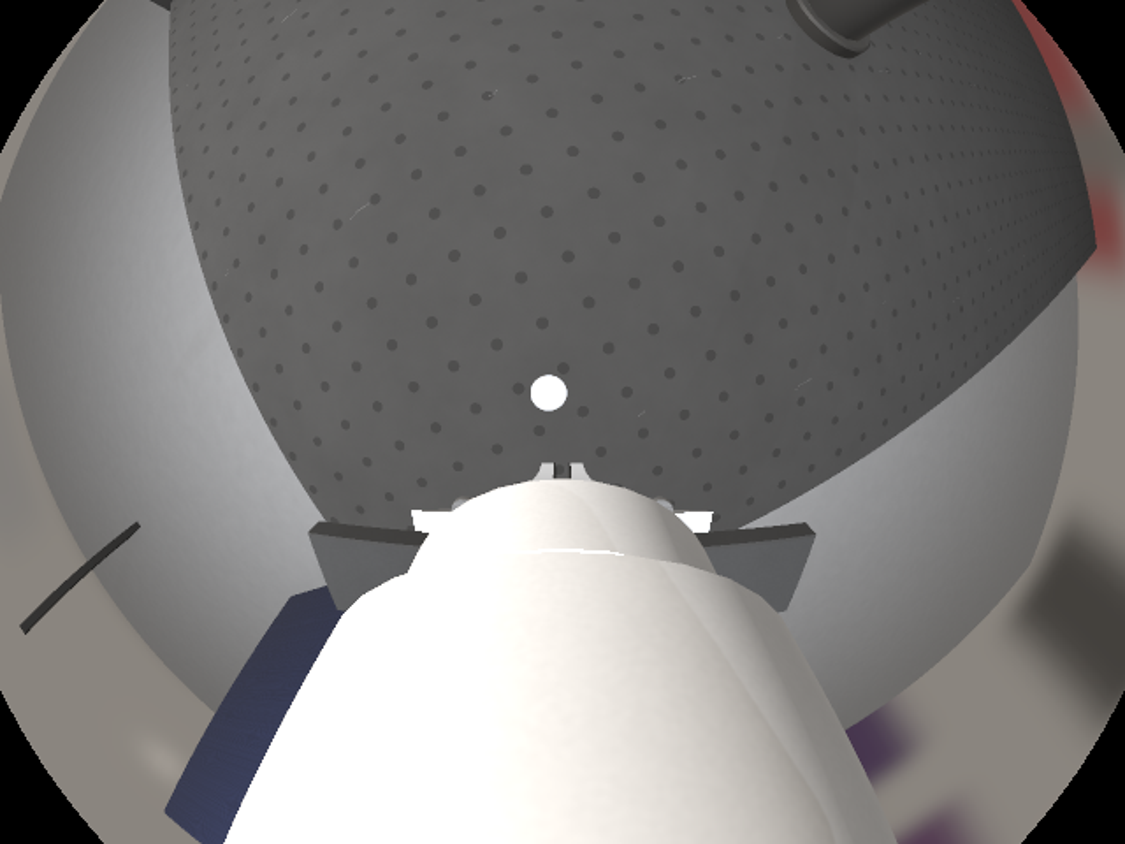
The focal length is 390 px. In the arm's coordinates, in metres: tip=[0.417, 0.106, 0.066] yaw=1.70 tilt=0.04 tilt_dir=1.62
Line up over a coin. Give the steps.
Coin: at (549, 392)
Where the gripper would land: (553, 381)
Error right in the image: about -0.004 m
Error up in the image: about -0.008 m
Image right, in the arm's axes = (cos(yaw), sin(yaw)) = (cos(1.70), sin(1.70)) = (-0.129, 0.992)
Image up, in the arm's axes = (-sin(yaw), cos(yaw)) = (-0.992, -0.129)
Move = error right * image right + error up * image up = -0.004 * (-0.129, 0.992) + (-0.008) * (-0.992, -0.129) = (0.008, -0.003) m
New position = tip + move = (0.417, 0.106) + (0.008, -0.003) = (0.425, 0.103) m
Length of the move = sqrt(0.008^2 + (-0.003)^2) = 0.009 m
Lined up already (within 0.02 m)? 0.009 < 0.02, so yes
